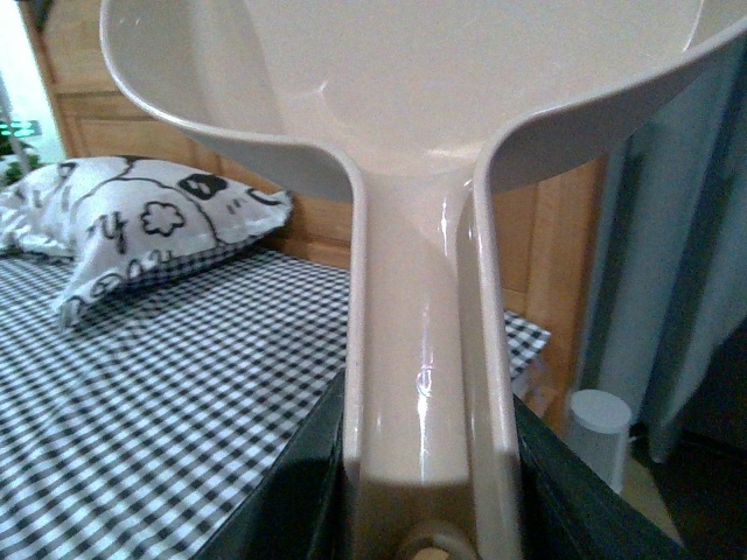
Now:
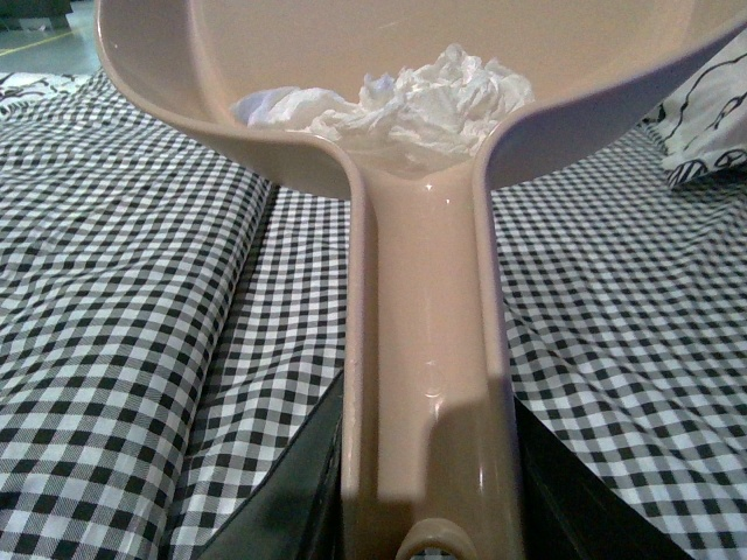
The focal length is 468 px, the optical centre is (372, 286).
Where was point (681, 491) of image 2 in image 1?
hidden
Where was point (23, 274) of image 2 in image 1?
out of view
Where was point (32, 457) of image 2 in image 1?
out of view
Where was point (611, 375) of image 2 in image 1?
hidden
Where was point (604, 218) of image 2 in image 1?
hidden
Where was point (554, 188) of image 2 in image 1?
hidden
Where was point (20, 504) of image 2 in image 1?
out of view
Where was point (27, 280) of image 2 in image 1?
out of view
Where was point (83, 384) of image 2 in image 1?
out of view
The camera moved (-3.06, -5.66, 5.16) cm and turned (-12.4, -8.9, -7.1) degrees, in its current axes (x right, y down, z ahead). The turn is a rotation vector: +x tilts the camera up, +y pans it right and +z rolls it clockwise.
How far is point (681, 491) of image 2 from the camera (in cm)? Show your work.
Match in image 1: hidden, so can't triangulate
Estimated depth ≈ 32.9 cm
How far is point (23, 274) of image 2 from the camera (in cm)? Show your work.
Match in image 1: out of view, so can't triangulate
Estimated depth ≈ 43.4 cm
